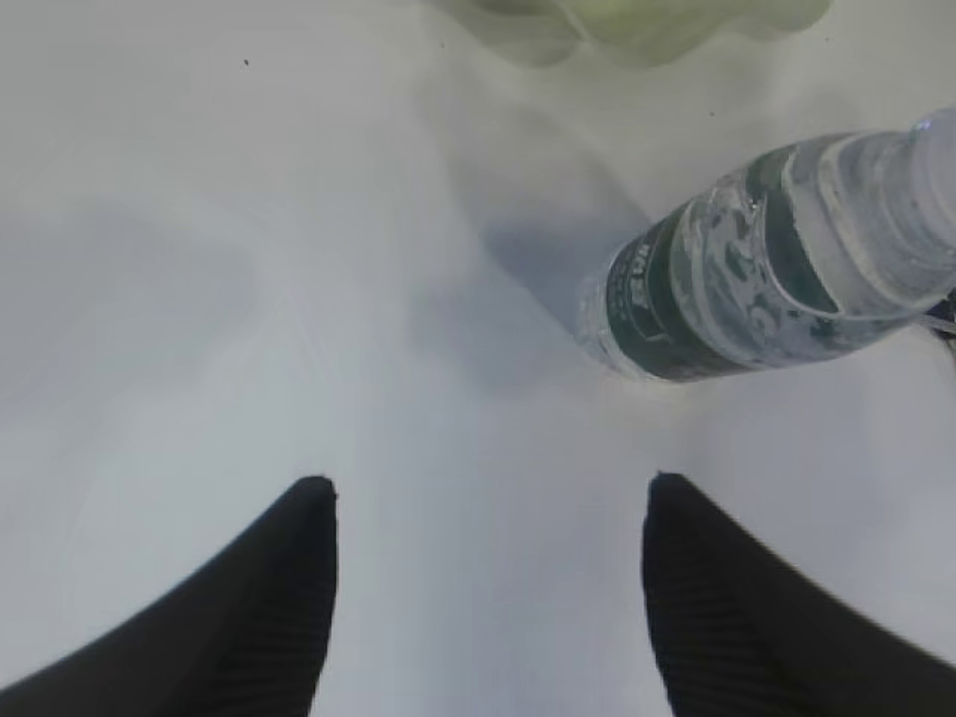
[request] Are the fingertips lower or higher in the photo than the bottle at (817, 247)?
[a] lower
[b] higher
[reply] a
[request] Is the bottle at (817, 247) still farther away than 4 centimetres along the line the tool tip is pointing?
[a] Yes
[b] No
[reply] a
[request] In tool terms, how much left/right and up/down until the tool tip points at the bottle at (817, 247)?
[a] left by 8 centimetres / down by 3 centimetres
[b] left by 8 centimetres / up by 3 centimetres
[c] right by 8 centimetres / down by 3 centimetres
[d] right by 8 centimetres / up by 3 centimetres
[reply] d
